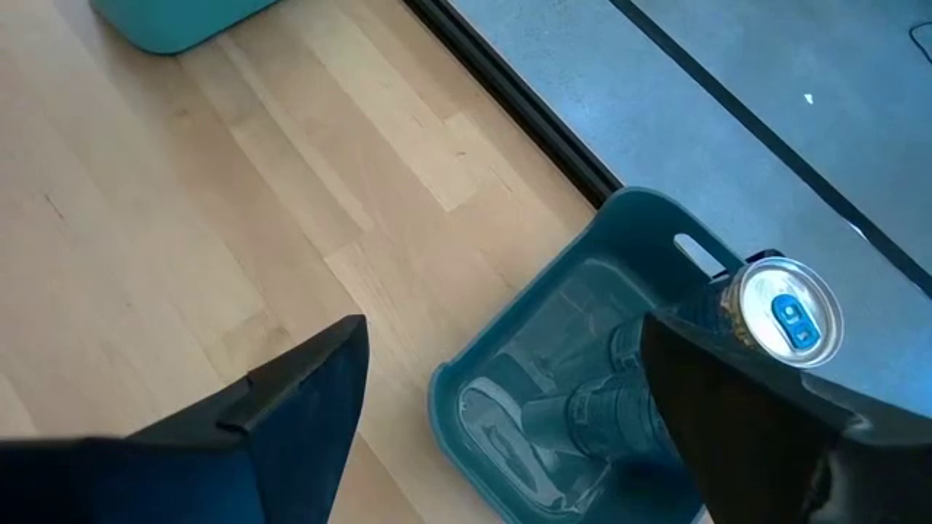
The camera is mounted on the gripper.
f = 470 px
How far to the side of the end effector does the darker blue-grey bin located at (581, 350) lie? 7 cm to the right to line up with the darker blue-grey bin located at (581, 350).
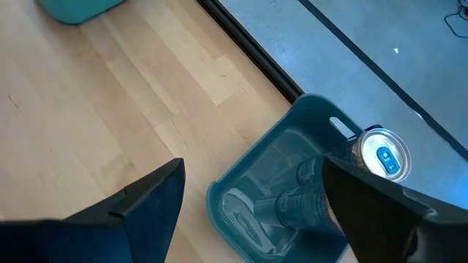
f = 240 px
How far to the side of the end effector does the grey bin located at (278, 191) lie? 5 cm to the right to line up with the grey bin located at (278, 191).
